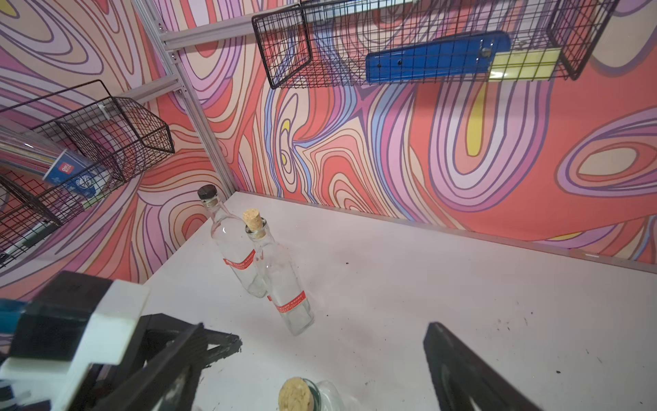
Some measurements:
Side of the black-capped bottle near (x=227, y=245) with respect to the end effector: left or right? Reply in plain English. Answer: My answer: left.
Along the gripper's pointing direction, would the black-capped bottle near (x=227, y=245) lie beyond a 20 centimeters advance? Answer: Yes
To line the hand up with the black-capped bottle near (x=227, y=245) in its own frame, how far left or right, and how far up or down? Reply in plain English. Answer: It's 17.1 centimeters left and 16.6 centimeters down in the gripper's frame.
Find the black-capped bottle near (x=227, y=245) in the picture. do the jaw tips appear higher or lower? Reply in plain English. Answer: In the picture, the jaw tips appear lower than the black-capped bottle near (x=227, y=245).
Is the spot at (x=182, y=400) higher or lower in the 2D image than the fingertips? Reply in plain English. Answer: The spot at (x=182, y=400) is lower in the 2D image.
